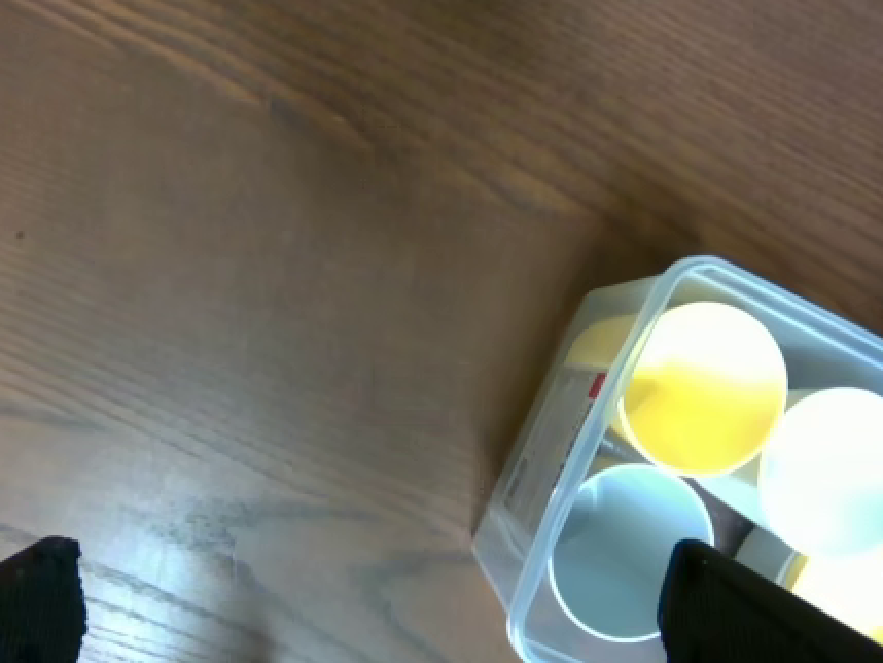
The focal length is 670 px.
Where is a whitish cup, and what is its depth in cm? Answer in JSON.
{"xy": [639, 511], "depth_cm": 31.1}
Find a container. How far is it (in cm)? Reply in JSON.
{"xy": [836, 357], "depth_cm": 31.3}
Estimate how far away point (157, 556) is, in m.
0.345
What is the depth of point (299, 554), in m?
0.355
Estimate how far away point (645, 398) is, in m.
0.304
